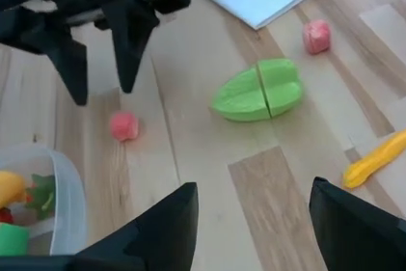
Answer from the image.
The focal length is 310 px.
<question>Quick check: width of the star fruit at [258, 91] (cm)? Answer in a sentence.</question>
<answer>The star fruit at [258, 91] has a width of 4.4 cm.</answer>
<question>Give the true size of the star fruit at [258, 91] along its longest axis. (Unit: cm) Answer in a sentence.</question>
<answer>End to end, the star fruit at [258, 91] spans about 7.2 cm.</answer>
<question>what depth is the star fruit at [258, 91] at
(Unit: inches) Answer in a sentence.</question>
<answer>The range from the camera to the star fruit at [258, 91] is 9.9 in.</answer>
